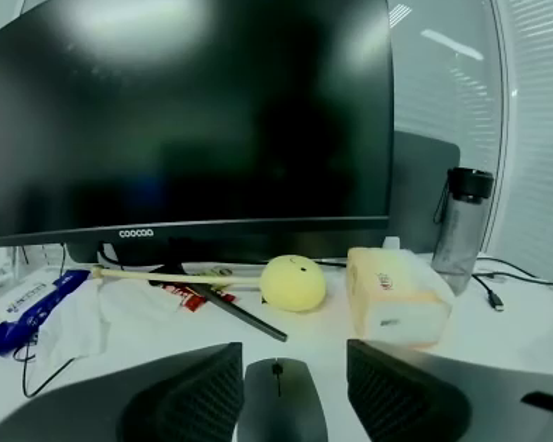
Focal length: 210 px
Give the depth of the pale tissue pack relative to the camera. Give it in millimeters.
approximately 175 mm
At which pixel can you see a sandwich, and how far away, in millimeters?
The camera can't see the sandwich from here.
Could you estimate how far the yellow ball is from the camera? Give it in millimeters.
approximately 241 mm
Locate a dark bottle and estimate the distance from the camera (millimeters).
x=460, y=223, 246 mm
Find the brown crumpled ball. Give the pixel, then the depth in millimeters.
I'd need a view that shows the brown crumpled ball, and this one doesn't.
